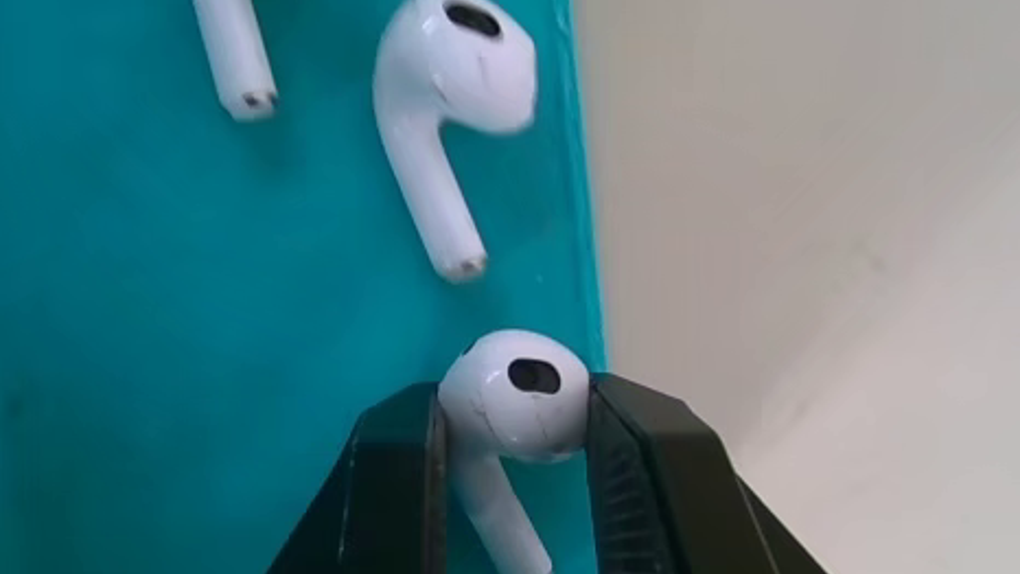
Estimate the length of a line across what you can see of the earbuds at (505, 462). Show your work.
True size ≈ 3.0 cm
Edge pixels: (494, 565), (520, 330)
Apparent size = sqrt((520 - 494)^2 + (565 - 330)^2) = 236 px
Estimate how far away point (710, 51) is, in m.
0.120
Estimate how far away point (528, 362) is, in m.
0.100
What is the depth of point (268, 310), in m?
0.109
